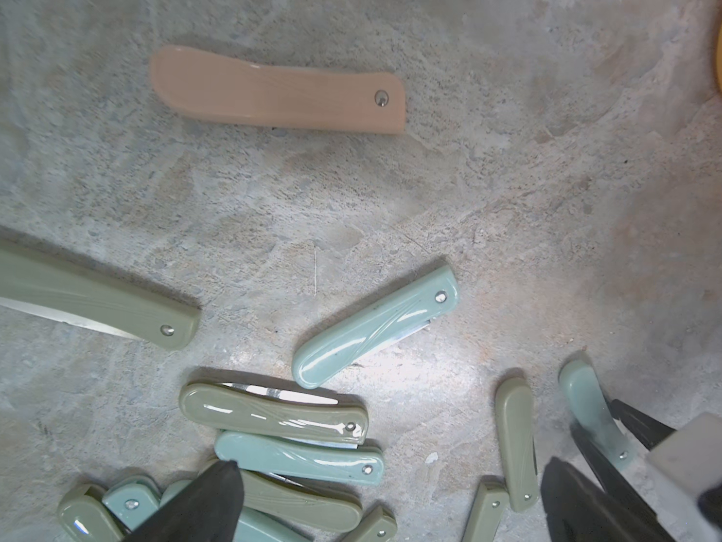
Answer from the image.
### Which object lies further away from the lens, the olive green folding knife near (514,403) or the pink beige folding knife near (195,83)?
The olive green folding knife.

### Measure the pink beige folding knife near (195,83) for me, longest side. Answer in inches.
4 inches.

